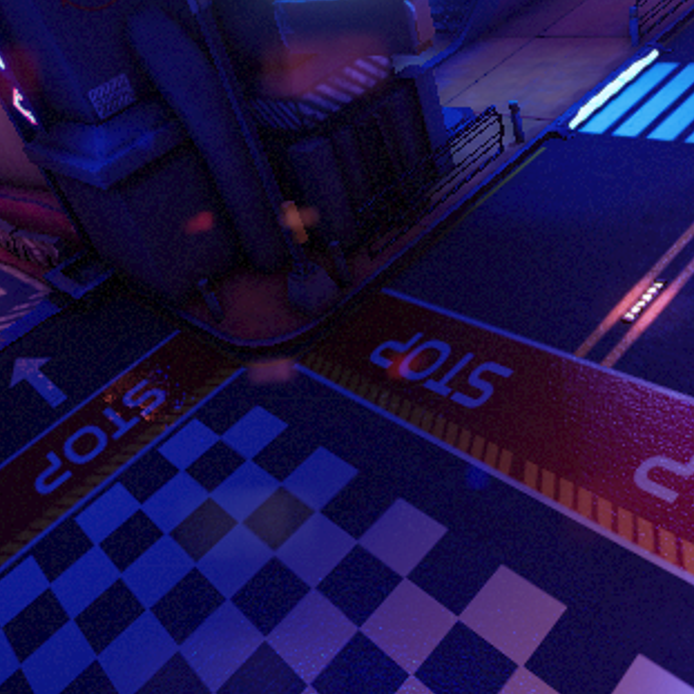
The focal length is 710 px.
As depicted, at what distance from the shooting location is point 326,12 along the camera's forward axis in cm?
902

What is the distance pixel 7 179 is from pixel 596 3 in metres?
20.6

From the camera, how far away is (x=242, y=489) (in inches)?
473

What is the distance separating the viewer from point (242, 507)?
11727 mm

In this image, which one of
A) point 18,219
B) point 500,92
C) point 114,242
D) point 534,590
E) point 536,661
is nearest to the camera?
point 536,661

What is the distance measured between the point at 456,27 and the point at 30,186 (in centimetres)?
1522

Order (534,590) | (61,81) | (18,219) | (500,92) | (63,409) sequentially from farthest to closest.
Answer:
(18,219) > (500,92) > (63,409) > (61,81) > (534,590)

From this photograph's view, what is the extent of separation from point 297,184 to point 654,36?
11.8 meters

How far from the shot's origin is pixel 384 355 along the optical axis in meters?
13.5

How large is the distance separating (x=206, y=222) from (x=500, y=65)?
11308 mm

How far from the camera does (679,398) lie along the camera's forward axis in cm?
1101

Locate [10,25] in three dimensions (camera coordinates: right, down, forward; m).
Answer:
(-7.20, -6.87, 14.11)

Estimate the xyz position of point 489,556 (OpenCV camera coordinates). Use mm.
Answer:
(1836, 2717, 9943)

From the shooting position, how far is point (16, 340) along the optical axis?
1790 centimetres

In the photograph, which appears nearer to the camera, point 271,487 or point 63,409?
point 271,487

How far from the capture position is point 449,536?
33.9 ft

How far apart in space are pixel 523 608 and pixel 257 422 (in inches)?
223

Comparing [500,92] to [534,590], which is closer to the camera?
[534,590]

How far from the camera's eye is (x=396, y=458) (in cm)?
1161

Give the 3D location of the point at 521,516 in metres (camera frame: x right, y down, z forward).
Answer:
(2.33, 2.26, 10.27)

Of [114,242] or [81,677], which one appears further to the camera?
[114,242]

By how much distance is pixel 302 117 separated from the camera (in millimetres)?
14787

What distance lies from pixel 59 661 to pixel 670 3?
76.1 ft
